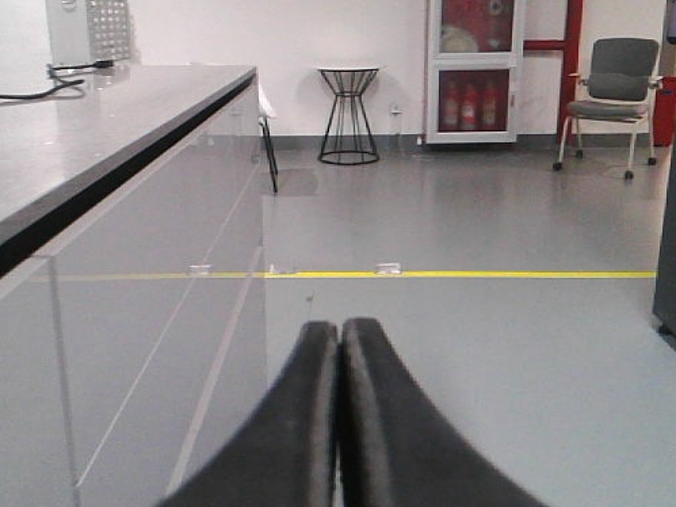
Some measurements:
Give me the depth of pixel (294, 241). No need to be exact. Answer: Approximately 3.1 m
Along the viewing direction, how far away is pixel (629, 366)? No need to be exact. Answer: Approximately 2.0 m
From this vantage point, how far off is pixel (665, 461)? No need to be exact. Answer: Approximately 1.6 m
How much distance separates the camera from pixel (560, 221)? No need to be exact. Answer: Approximately 3.4 m
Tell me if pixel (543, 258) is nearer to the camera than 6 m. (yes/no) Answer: Yes
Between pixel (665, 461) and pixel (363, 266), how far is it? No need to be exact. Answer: Approximately 1.4 m
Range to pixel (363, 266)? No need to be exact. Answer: Approximately 2.8 m
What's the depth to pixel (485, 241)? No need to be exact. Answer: Approximately 3.1 m
